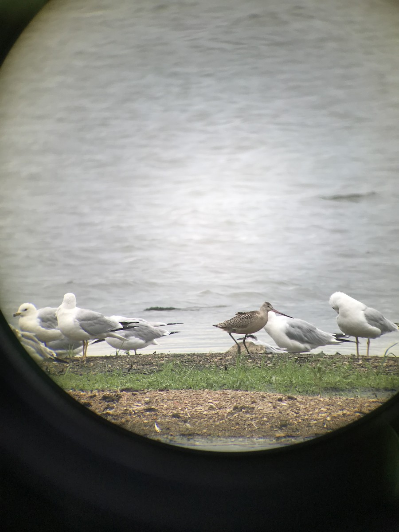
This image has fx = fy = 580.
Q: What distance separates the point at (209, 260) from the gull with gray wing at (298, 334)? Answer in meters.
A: 0.52 m.
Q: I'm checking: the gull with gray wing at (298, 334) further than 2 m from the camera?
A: Yes.
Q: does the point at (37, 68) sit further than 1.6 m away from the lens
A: Yes.
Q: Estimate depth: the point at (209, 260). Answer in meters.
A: 2.62 m.
